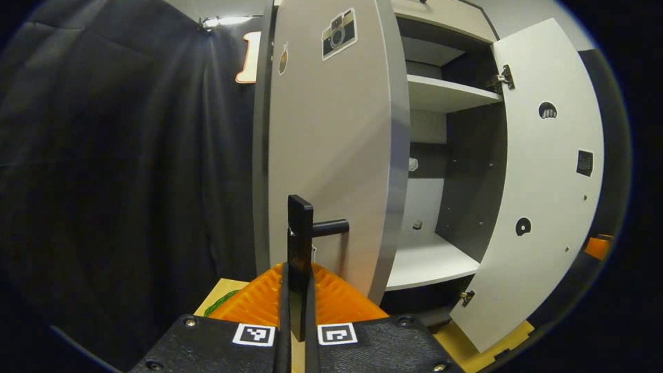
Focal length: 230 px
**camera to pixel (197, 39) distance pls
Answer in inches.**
24.5 inches or so.

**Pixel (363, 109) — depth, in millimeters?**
Pixel (363, 109) sits about 122 millimeters away.

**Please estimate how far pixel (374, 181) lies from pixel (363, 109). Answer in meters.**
Close to 0.047 meters.

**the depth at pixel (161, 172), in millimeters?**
That's 579 millimeters.

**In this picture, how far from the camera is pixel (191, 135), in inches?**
About 28.6 inches.

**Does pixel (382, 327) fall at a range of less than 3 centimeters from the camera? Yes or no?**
no

